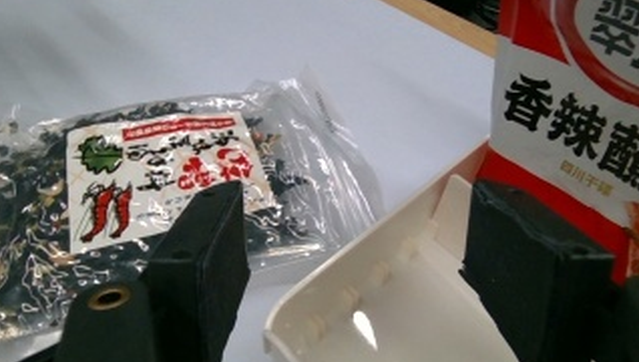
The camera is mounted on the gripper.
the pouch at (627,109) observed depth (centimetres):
18.1
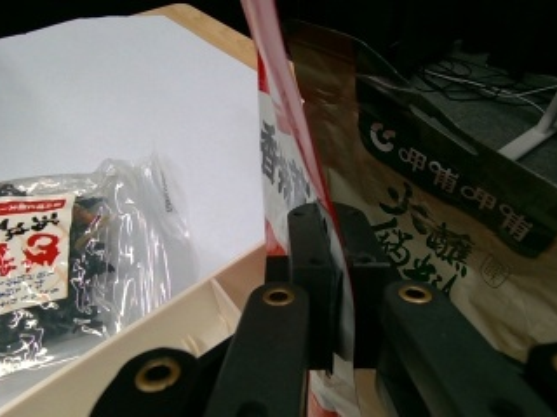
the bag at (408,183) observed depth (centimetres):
13.7
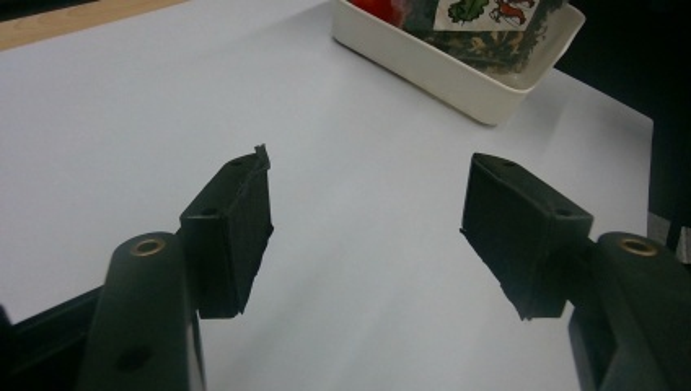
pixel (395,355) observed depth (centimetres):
19.6
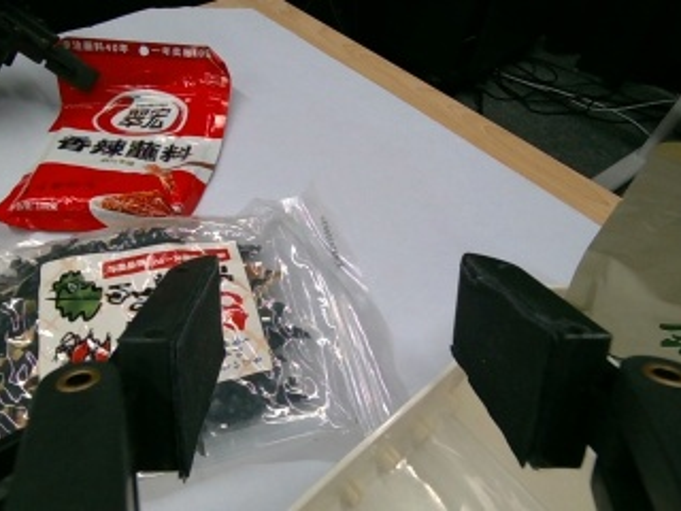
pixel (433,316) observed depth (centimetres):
31.3
